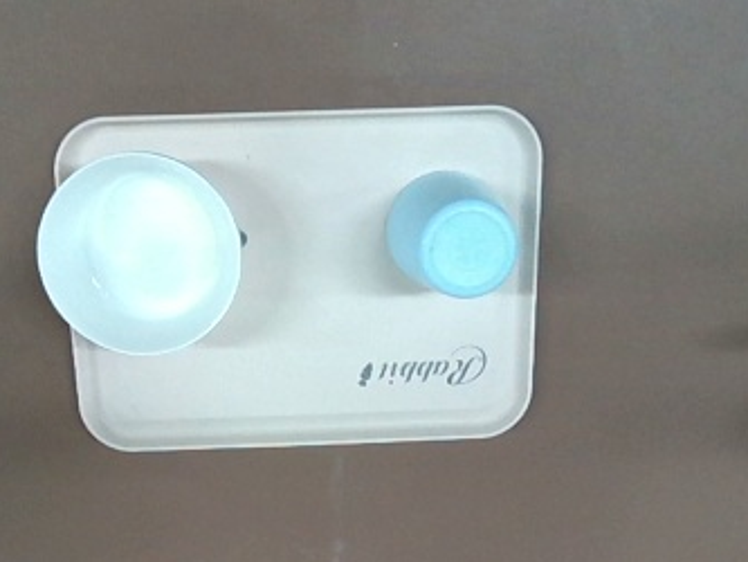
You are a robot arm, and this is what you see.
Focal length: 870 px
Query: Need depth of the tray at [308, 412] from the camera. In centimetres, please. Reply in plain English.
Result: The tray at [308, 412] has a depth from the camera of 60.0 centimetres.
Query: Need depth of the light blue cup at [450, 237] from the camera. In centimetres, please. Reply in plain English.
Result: The light blue cup at [450, 237] has a depth from the camera of 47.7 centimetres.
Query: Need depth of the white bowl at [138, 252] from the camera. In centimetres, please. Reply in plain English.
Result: The white bowl at [138, 252] has a depth from the camera of 54.7 centimetres.
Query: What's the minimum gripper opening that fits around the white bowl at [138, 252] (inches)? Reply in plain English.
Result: Width-wise, the white bowl at [138, 252] comes in at 4.7 inches.
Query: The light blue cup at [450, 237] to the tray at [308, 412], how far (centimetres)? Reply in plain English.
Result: The distance of the light blue cup at [450, 237] from the tray at [308, 412] is about 17.7 centimetres.
